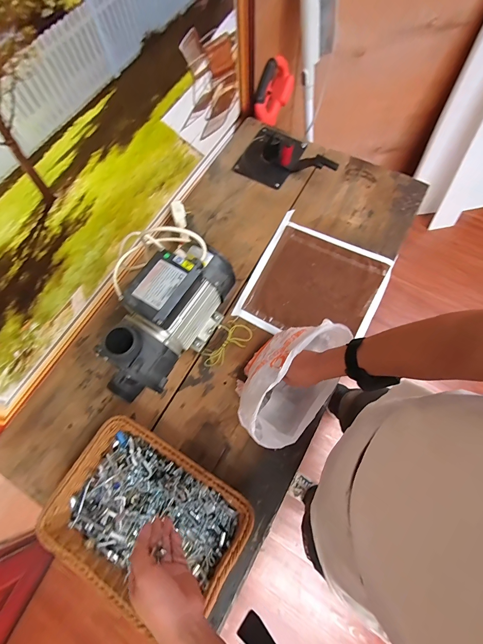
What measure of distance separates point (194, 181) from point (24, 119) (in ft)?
1.635

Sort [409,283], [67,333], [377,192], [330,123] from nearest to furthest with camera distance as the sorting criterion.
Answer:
[67,333]
[377,192]
[330,123]
[409,283]

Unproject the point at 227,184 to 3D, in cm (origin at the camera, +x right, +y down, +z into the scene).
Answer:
(-4.0, -40.6, 90.3)

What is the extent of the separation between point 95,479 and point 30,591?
1.067 meters

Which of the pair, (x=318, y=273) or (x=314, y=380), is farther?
(x=318, y=273)

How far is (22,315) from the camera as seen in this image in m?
0.591

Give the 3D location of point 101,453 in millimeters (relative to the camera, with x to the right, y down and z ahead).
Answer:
(-285, 267, 622)

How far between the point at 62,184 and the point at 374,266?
2.320ft

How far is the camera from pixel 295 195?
0.879 metres

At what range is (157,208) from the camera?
32.36 inches

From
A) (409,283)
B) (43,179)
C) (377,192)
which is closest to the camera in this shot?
(43,179)

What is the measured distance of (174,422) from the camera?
67.7 cm

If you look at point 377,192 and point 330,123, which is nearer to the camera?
point 377,192

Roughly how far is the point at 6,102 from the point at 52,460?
64.3 cm

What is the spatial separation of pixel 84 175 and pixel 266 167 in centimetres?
52.8

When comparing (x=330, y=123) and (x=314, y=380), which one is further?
(x=330, y=123)

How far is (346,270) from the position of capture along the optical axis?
2.583 feet

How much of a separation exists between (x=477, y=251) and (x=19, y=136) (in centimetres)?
192.5

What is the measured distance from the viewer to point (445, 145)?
4.518ft

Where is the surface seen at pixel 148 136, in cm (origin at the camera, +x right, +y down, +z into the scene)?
(-20.3, -40.5, 66.8)

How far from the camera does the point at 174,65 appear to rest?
632mm

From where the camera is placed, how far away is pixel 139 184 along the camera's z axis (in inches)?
27.90

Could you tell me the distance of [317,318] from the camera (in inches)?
28.78
